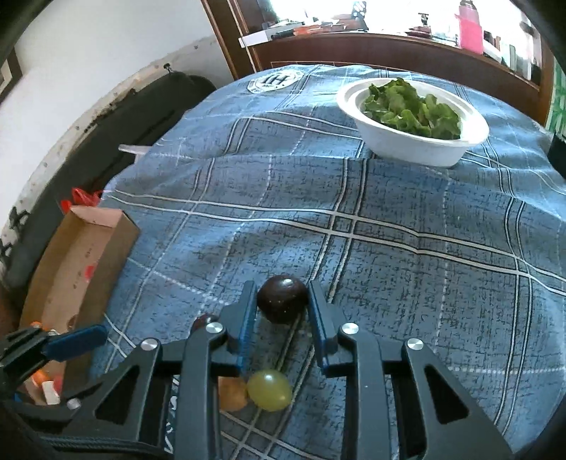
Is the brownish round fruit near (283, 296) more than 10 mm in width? yes
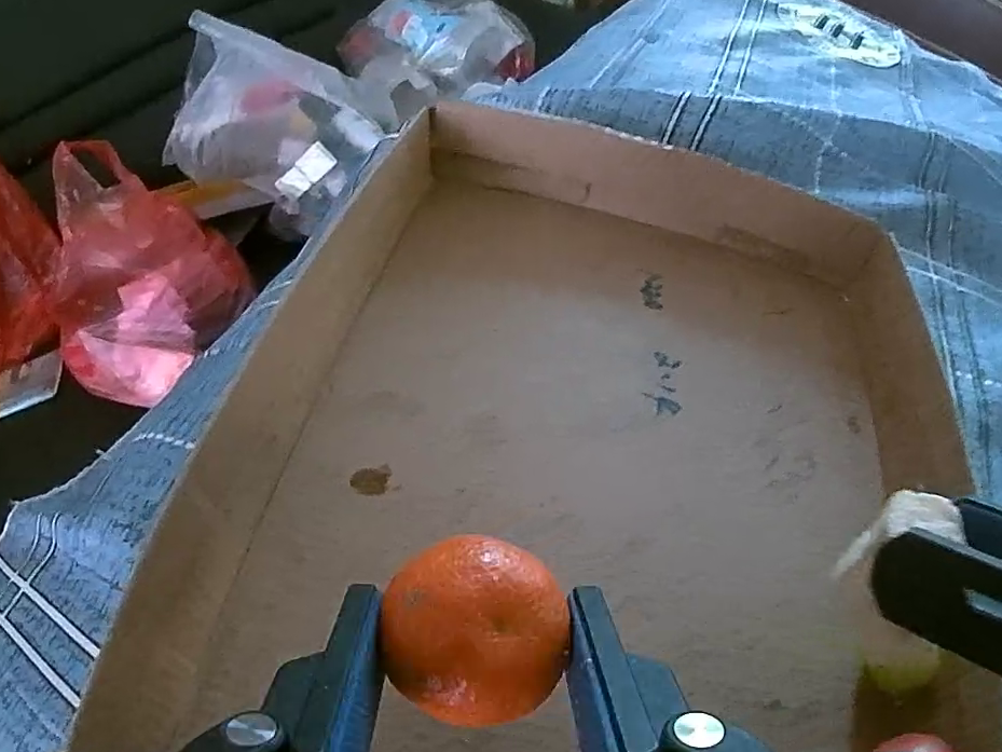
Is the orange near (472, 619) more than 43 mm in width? no
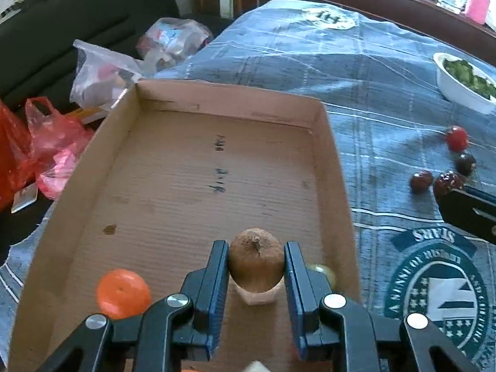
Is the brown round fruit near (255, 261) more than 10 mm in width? yes
